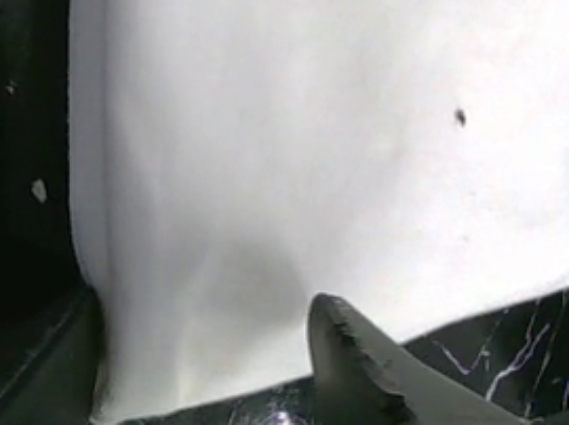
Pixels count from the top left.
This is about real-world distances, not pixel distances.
distance from pixel (x=367, y=66) to pixel (x=296, y=198) is roughly 31 millimetres
The camera is separated from pixel (x=296, y=198) by 168 millimetres.
Of pixel (x=140, y=228) and pixel (x=492, y=91), nearest the camera position is pixel (x=140, y=228).
Of pixel (x=60, y=41) and pixel (x=367, y=66), the camera is farther from pixel (x=367, y=66).
